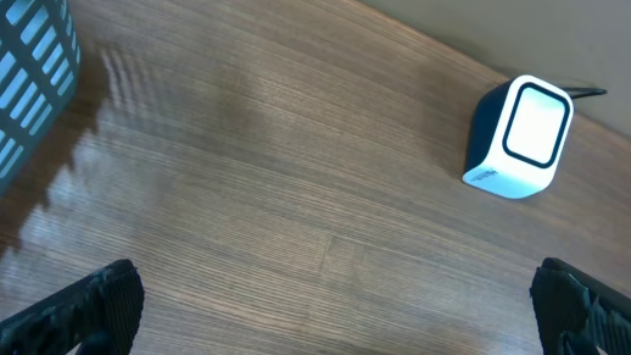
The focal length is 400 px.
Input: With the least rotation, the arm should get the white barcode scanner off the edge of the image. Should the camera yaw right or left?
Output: left
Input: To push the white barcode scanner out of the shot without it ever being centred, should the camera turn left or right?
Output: left
